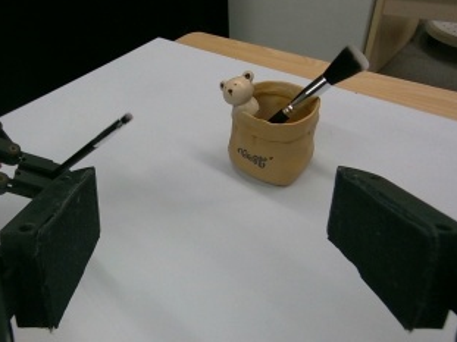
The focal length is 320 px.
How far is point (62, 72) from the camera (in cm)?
125.8
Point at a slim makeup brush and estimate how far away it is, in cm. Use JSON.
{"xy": [350, 63], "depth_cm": 25.1}
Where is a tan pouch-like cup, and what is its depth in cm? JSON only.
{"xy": [269, 147], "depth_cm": 28.4}
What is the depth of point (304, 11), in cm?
143.0
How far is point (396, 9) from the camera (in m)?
1.234
